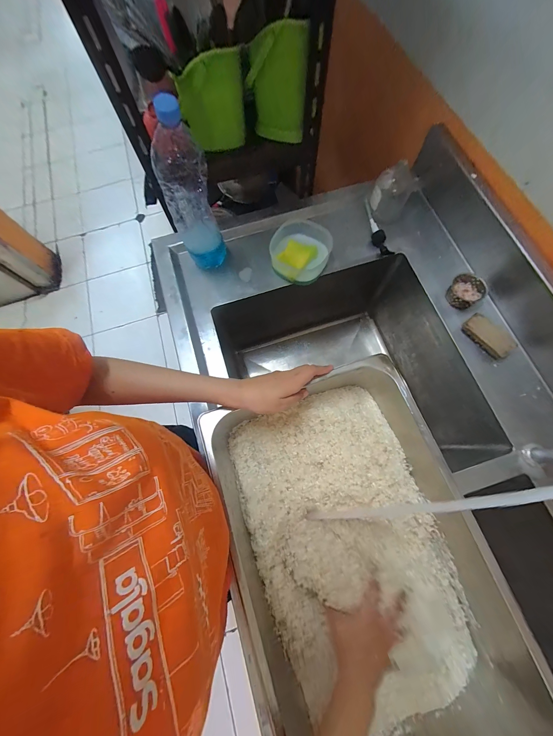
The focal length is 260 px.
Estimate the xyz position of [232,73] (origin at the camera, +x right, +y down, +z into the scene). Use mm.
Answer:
(-81, -542, 483)

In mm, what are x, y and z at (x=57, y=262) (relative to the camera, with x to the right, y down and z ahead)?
(-1234, -596, 1477)

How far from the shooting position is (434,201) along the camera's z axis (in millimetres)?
629

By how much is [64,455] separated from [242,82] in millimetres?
696

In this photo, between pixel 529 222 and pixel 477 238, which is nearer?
pixel 529 222

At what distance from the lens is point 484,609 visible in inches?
16.30

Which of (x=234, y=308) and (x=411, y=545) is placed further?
(x=234, y=308)

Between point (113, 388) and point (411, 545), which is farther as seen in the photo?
point (411, 545)

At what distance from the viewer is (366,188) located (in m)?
0.64

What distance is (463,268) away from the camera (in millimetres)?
618

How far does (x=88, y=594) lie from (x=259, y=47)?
0.76 metres

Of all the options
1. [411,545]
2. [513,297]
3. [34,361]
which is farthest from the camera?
[513,297]

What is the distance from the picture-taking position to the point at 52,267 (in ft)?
4.81

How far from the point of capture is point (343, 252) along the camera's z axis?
65.3cm

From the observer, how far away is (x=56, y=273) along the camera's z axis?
1496mm

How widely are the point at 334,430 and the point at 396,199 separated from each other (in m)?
0.58

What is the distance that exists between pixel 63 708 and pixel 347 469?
1.174ft

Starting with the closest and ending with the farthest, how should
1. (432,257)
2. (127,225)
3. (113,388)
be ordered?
(113,388), (432,257), (127,225)

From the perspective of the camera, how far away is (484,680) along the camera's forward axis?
38.2cm

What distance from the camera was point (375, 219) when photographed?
64.7 centimetres

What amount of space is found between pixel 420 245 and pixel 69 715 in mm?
837

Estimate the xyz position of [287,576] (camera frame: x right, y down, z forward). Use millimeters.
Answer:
(18, 329, 414)

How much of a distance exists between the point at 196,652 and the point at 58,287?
1.95 m
